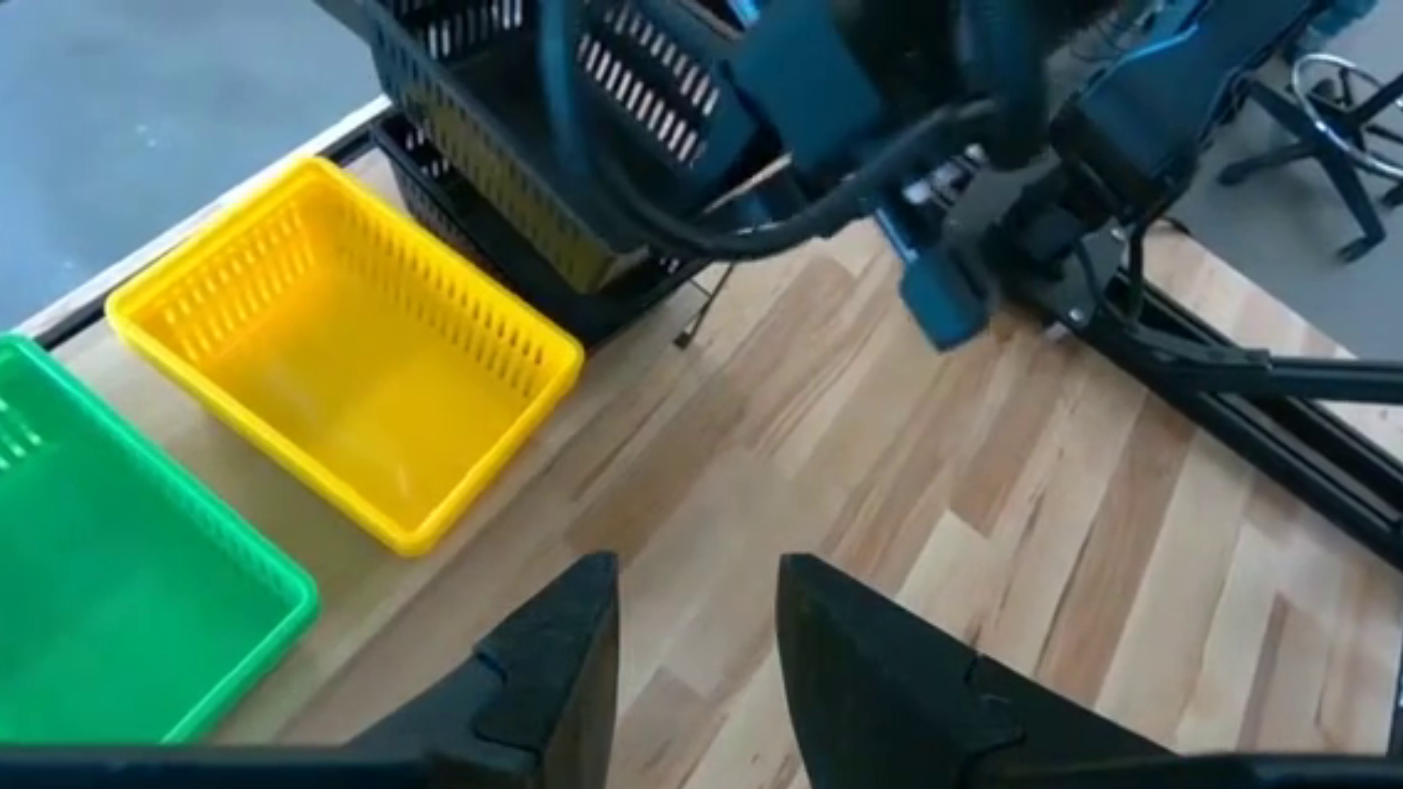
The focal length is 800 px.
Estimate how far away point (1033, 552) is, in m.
0.496
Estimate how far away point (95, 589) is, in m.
0.322
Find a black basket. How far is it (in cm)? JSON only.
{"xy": [444, 201], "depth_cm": 40.4}
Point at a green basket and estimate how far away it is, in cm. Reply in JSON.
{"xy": [75, 604], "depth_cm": 31.8}
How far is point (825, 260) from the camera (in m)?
0.564
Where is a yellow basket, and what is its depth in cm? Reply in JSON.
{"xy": [367, 357], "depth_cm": 38.3}
